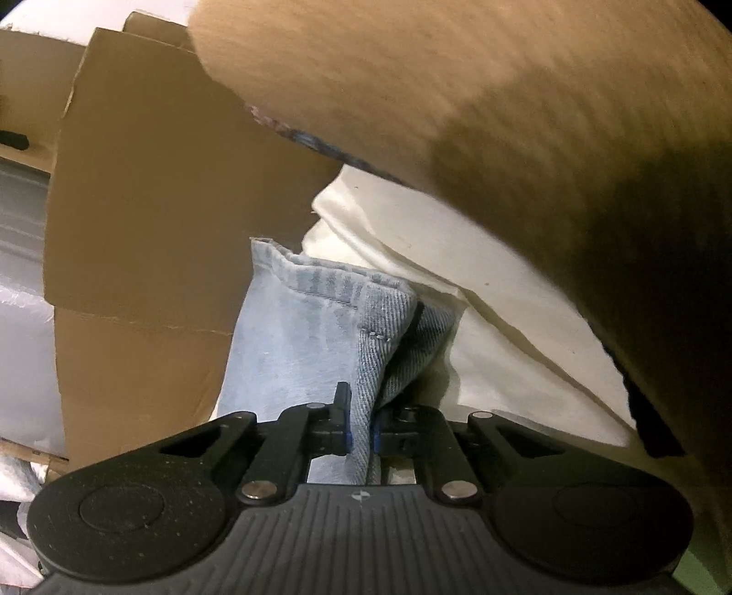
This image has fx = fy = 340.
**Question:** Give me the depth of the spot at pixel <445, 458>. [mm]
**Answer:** Somewhere near 66 millimeters.

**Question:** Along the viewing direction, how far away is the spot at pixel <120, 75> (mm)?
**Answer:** Estimated at 119 millimeters.

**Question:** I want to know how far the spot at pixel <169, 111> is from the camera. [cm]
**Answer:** Depth: 15.2 centimeters.

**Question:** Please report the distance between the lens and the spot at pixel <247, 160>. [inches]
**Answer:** I'd say 7.7 inches.

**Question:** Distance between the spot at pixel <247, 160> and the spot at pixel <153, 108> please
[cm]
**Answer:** Best guess: 7.5 centimeters.

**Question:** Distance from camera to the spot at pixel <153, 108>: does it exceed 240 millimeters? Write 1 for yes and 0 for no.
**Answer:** 0

